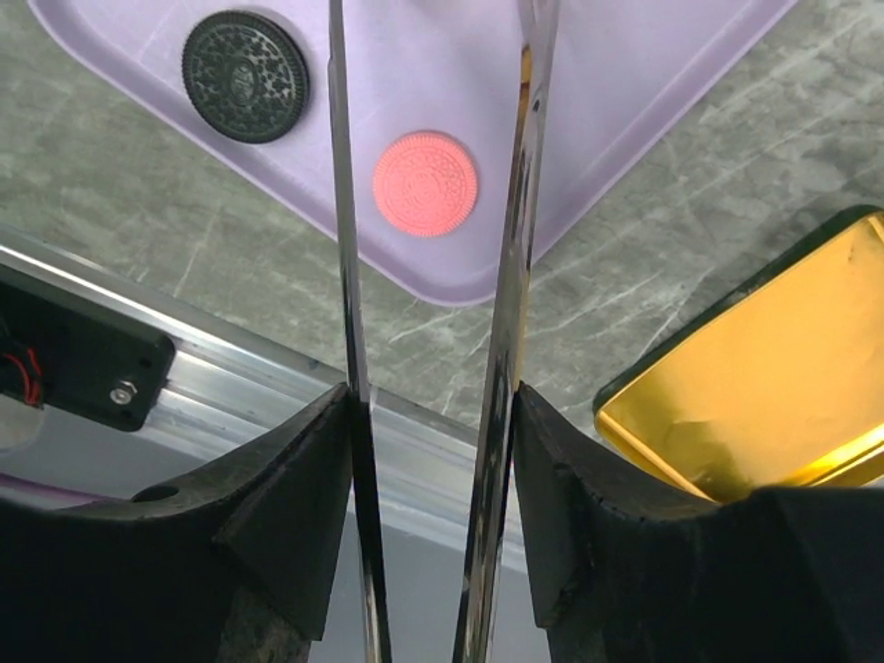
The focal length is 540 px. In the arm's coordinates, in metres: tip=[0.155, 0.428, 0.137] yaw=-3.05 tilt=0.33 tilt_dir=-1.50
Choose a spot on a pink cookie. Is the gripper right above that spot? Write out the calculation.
Pink cookie: pixel (426, 183)
Spot straight below the gripper: (442, 239)
Gap right in the image ≈ -0.007 m
Gap up in the image ≈ 0.027 m
Image right, in the arm's axes = (cos(yaw), sin(yaw)) = (cos(-3.05), sin(-3.05)) = (-0.996, -0.091)
Image up, in the arm's axes = (-sin(yaw), cos(yaw)) = (0.091, -0.996)
Move = gap right · image right + gap up · image up = -0.007 · (-0.996, -0.091) + 0.027 · (0.091, -0.996) = (0.009, -0.026) m
New position = tip + move = (0.155, 0.428) + (0.009, -0.026) = (0.164, 0.402) m
Distance to move = √(0.009² + (-0.026)²) = 0.028 m
Lined up (within 0.02 m)? 0.028 ≥ 0.02, so no
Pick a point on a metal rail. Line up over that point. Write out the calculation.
Metal rail: pixel (209, 413)
Spot straight below the gripper: (442, 239)
Gap right in the image ≈ -0.133 m
Gap up in the image ≈ -0.107 m
Image right, in the arm's axes = (cos(yaw), sin(yaw)) = (cos(-3.05), sin(-3.05)) = (-0.996, -0.091)
Image up, in the arm's axes = (-sin(yaw), cos(yaw)) = (0.091, -0.996)
Move = gap right · image right + gap up · image up = -0.133 · (-0.996, -0.091) + (-0.107) · (0.091, -0.996) = (0.123, 0.119) m
New position = tip + move = (0.155, 0.428) + (0.123, 0.119) = (0.278, 0.547) m
Distance to move = √(0.123² + 0.119²) = 0.171 m
Lined up to begin with (within 0.02 m)? 0.171 ≥ 0.02, so no
